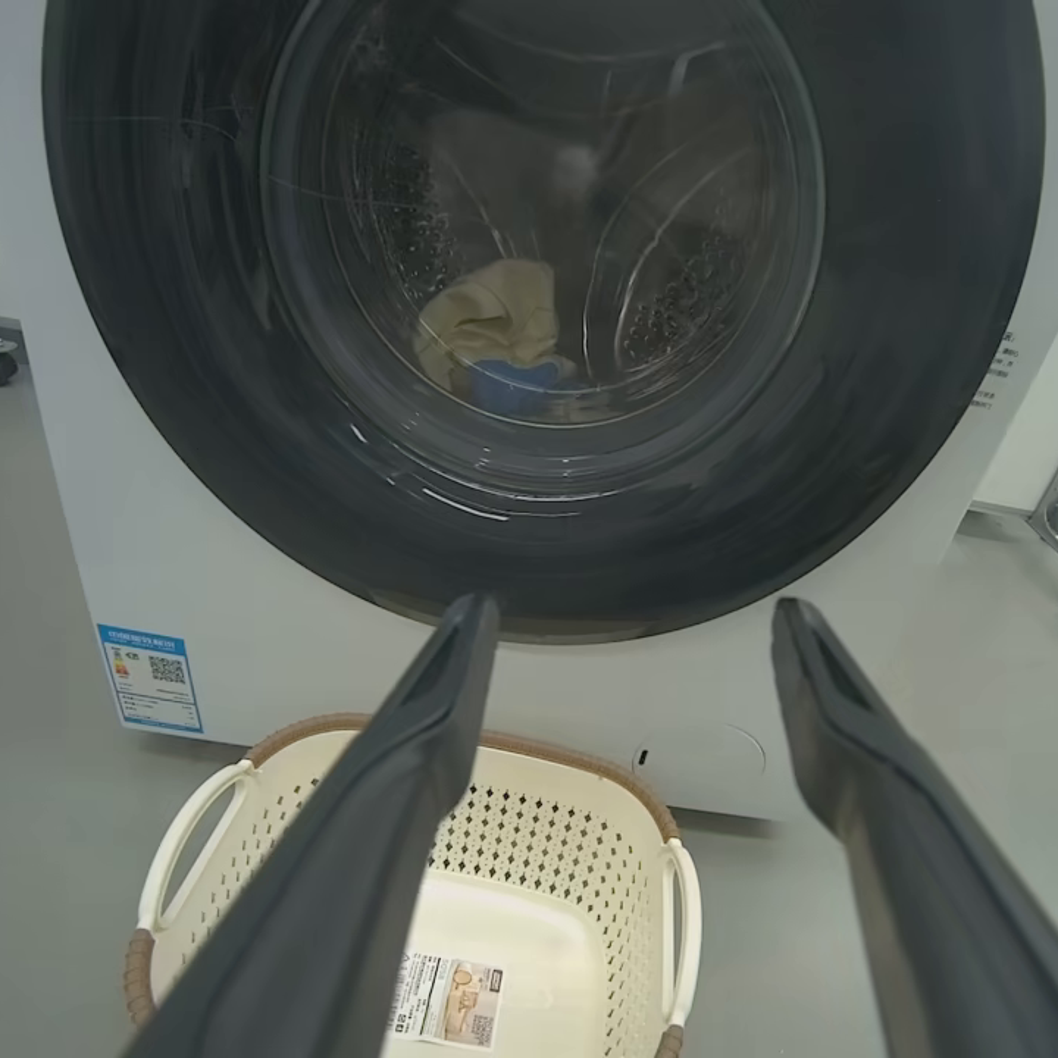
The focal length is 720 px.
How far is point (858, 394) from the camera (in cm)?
38.5
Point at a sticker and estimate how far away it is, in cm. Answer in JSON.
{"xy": [150, 673], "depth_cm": 53.8}
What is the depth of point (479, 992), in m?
0.474
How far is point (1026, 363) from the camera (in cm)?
40.2
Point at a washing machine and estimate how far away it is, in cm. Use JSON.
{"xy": [372, 384], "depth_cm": 43.5}
